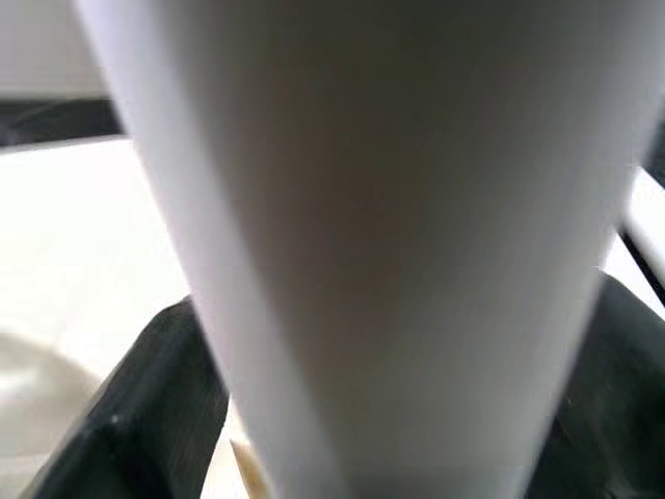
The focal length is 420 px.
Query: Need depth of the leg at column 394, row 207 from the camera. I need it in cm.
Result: Looks like 4.0 centimeters.
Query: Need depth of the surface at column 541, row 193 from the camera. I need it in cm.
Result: Looks like 4.5 centimeters.
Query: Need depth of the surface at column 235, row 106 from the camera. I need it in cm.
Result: Looks like 4.0 centimeters.
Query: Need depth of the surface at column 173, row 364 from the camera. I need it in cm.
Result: Looks like 6.0 centimeters.
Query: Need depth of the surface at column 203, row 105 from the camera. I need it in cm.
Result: Looks like 4.2 centimeters.
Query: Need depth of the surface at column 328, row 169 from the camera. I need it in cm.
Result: Looks like 4.0 centimeters.
